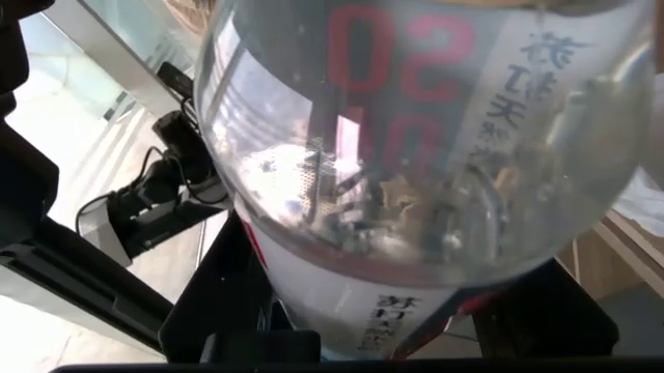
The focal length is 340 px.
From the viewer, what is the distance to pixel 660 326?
0.871 meters

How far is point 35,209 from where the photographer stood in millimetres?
223

